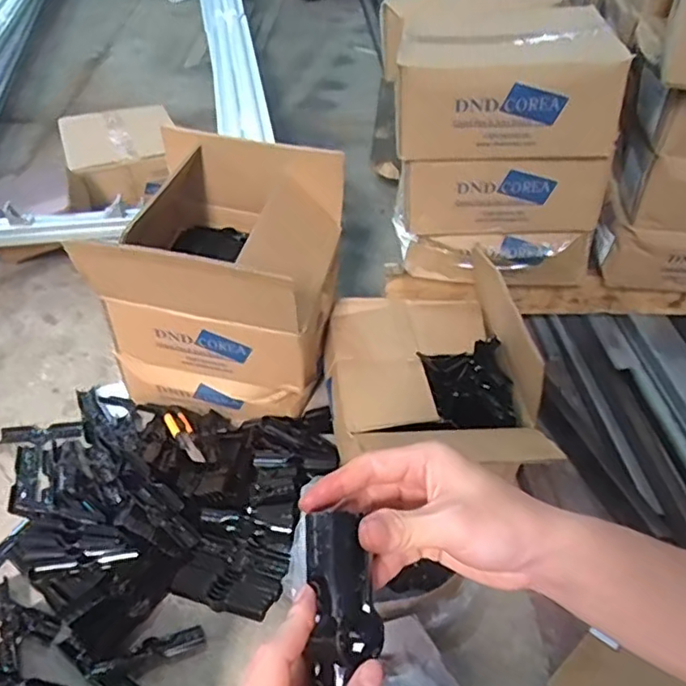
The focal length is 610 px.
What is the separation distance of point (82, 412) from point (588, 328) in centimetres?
93.5

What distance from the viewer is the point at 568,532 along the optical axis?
0.346 metres

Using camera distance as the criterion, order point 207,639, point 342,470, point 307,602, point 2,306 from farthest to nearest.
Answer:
point 2,306
point 207,639
point 342,470
point 307,602

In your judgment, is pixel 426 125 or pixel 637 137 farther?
pixel 637 137

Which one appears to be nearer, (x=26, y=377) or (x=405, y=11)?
(x=405, y=11)

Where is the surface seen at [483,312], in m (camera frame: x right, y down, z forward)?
(0.239, -0.052, 1.019)

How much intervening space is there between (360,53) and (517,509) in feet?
7.727

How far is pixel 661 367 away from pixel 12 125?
1.777 m

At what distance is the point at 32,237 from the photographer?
1.203m

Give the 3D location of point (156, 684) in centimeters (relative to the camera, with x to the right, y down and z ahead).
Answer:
(-23.1, 42.4, 74.6)

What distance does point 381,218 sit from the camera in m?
1.509

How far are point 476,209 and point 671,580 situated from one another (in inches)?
27.31

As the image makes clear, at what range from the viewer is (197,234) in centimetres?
106.9

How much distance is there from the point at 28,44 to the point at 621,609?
259.8 centimetres

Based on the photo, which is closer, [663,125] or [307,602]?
[307,602]

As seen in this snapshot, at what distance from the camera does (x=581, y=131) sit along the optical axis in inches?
39.89

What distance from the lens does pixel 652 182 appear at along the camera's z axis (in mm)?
916

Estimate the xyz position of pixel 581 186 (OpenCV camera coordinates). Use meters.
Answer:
(0.356, -0.233, 0.901)

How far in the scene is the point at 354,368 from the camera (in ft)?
3.137

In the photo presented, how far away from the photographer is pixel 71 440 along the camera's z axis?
1004 millimetres

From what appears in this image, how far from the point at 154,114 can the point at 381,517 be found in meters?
1.495

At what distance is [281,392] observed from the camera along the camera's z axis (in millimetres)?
962

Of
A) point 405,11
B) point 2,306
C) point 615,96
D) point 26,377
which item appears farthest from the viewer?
point 2,306
